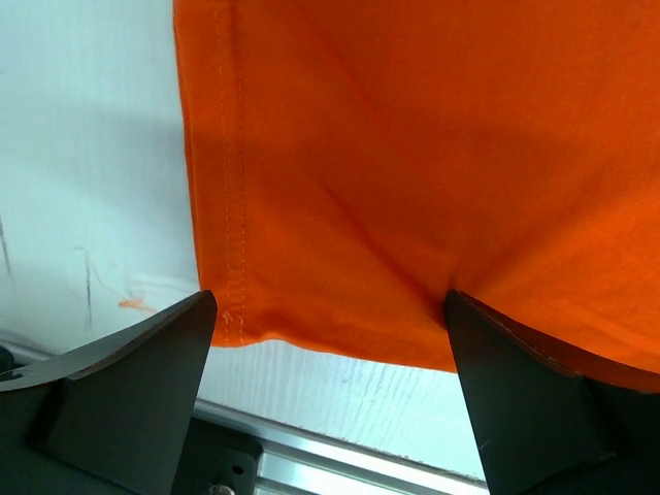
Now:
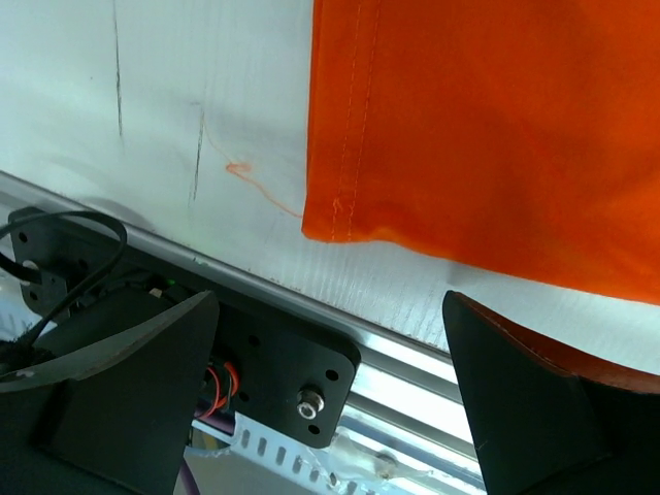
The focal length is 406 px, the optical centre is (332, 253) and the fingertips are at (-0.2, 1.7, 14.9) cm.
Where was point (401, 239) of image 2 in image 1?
[290, 339]
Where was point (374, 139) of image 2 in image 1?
[254, 257]
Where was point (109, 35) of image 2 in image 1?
out of view
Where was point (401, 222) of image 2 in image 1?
[287, 325]
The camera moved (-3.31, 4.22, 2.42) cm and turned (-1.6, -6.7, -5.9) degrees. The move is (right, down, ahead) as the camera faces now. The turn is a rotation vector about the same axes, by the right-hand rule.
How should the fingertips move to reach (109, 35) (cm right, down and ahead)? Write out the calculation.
Match in image 1: out of view, so can't triangulate
Depth by eye ≈ 15.9 cm
Right of the camera ≈ -8.8 cm
Down from the camera ≈ -8.7 cm
Offset = (right, down, depth) - fingertips = (-8.8, -8.7, 15.9) - (-0.2, 1.7, 14.9) = (-8.6, -10.4, 1.0) cm
If I closed now, would that point be between the fingertips? no
